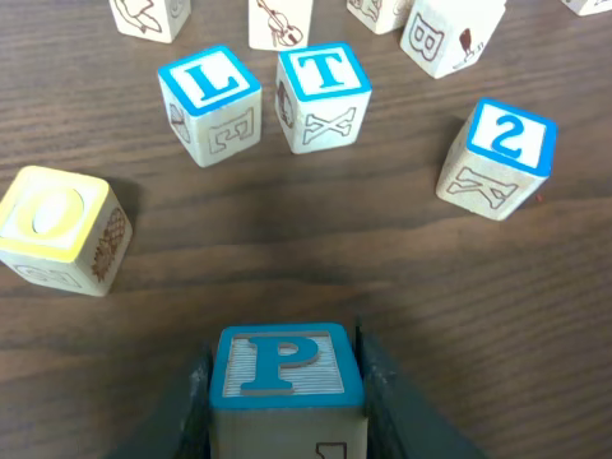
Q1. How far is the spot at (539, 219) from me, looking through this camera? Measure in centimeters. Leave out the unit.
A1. 17.6

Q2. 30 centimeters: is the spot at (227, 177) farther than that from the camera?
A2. No.

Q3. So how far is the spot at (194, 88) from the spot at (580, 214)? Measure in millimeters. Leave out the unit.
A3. 165

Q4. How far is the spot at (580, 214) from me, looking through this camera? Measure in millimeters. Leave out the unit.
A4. 180

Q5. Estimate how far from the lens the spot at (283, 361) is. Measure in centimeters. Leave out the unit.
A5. 8.3

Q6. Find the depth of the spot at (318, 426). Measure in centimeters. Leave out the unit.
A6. 7.3

